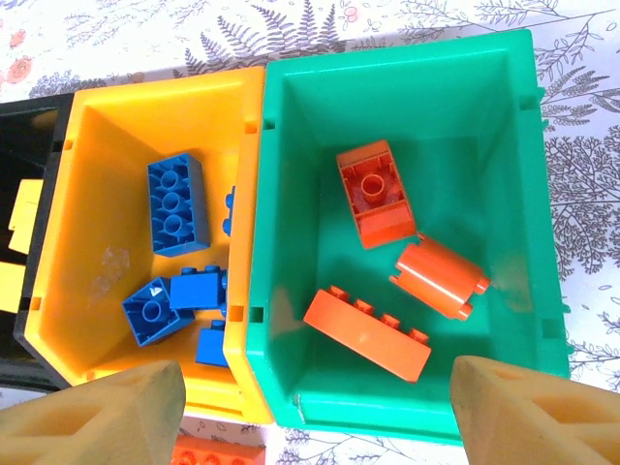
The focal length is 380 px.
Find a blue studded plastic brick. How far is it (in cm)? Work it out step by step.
Pixel: (179, 227)
Edges: (172, 158), (182, 253)
Apparent span = √((182 - 172)² + (253 - 158)²) = 96 px
True span ≈ 6.6 cm
Distance = focal length × true span / apparent span = 380 × 6.6 / 96 = 26.1 cm
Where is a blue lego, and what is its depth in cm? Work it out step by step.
Pixel: (209, 353)
Edges: (212, 323), (212, 364)
Apparent span = 364 - 323 = 41 px
True span ≈ 2.3 cm
Distance = focal length × true span / apparent span = 380 × 2.3 / 41 = 21.3 cm
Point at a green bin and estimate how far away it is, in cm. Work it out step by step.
Pixel: (455, 104)
Edges: (377, 49), (416, 438)
Apparent span = √((416 - 377)² + (438 - 49)²) = 391 px
True span ≈ 18.1 cm
Distance = focal length × true span / apparent span = 380 × 18.1 / 391 = 17.6 cm
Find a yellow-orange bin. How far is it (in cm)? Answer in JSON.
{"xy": [98, 257], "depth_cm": 22.2}
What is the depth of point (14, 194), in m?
0.294
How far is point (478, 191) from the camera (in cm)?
22.1
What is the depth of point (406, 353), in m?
0.184
